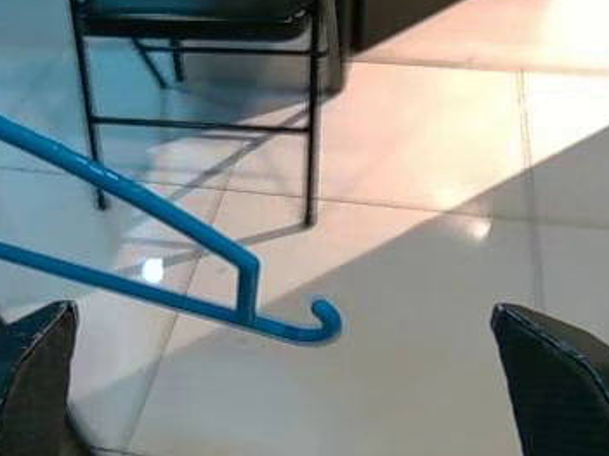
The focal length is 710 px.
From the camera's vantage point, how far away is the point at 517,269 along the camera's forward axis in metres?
1.101

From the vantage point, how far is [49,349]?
0.302 feet

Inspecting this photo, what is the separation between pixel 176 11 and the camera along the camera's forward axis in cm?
96.0

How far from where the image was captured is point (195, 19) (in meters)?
0.952

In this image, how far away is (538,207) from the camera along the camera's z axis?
119.3cm

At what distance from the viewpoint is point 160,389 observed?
0.995 meters

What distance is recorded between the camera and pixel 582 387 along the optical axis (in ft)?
0.294
